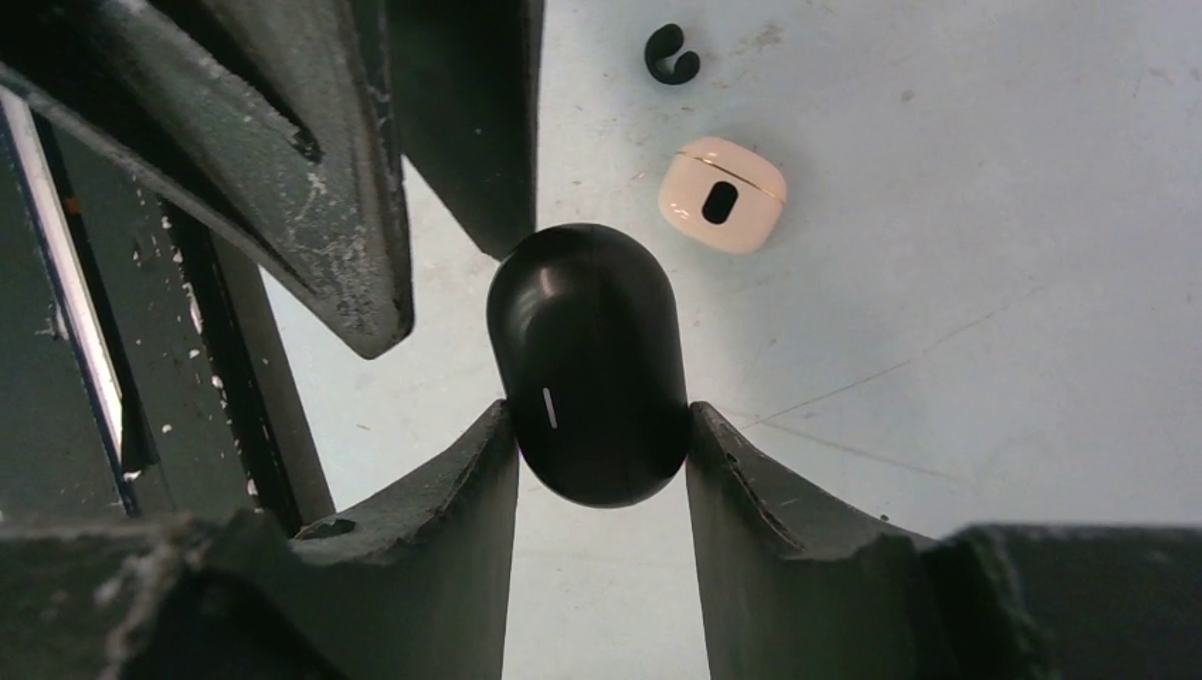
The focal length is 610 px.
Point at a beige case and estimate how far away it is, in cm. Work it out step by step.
Pixel: (712, 163)
Endpoints: (669, 168), (775, 221)
Apparent size = √((775 − 669)² + (221 − 168)²) = 119 px
Physical size ≈ 5.2 cm
Depth = focal length × physical size / apparent size = 610 × 5.2 / 119 = 26.7 cm
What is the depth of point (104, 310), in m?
0.291
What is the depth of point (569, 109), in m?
0.288
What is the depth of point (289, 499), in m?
0.301
